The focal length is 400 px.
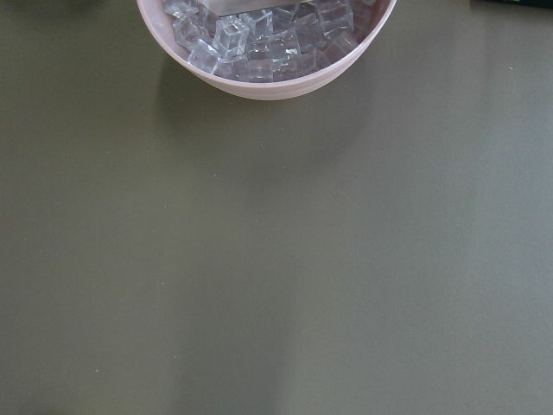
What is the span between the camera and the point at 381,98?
1.193 ft

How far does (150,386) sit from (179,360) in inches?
1.30

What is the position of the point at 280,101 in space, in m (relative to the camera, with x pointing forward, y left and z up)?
(0.371, -0.003, 0.097)

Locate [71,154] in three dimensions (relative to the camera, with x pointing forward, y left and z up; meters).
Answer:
(0.382, 0.197, 0.050)

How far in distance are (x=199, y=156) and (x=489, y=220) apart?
0.262m

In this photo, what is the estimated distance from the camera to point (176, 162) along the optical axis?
372mm

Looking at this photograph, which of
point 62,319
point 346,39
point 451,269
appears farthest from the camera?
point 62,319

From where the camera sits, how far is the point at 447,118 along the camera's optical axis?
35.6 centimetres

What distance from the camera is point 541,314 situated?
32.7 centimetres

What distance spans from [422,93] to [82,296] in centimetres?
35.8

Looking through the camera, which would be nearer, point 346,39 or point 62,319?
point 346,39

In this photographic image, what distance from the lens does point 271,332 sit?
1.127 feet

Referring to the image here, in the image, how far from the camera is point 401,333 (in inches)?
13.17

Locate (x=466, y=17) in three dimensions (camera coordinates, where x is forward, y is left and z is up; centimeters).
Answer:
(36.7, -17.4, 17.4)

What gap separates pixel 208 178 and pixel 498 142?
25.9cm

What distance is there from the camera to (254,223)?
1.174 feet

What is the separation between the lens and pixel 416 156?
354mm

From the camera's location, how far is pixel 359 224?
1.148 feet

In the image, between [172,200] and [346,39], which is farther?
[172,200]

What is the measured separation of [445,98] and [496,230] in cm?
12.4

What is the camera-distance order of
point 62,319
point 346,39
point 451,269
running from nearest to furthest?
point 346,39 < point 451,269 < point 62,319

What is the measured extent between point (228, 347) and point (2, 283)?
0.221m
